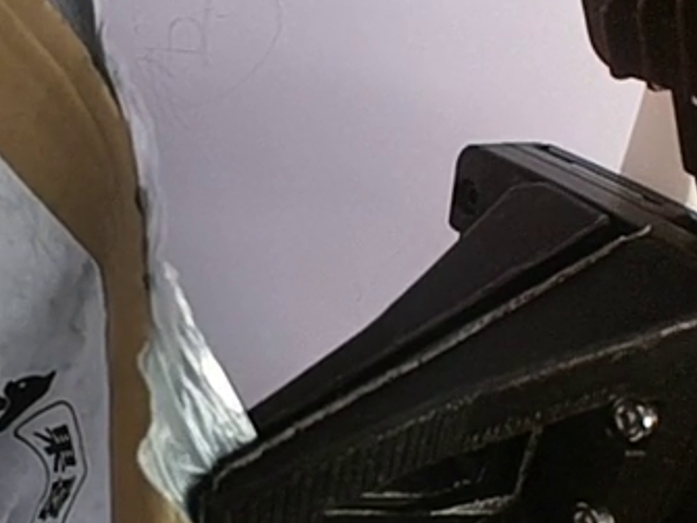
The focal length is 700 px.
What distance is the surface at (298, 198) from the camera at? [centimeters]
59.8

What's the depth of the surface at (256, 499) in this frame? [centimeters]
8.5

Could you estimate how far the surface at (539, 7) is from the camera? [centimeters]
52.3

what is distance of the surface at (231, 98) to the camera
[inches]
23.9

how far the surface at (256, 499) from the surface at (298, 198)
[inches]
20.5

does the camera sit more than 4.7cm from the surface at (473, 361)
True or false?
true

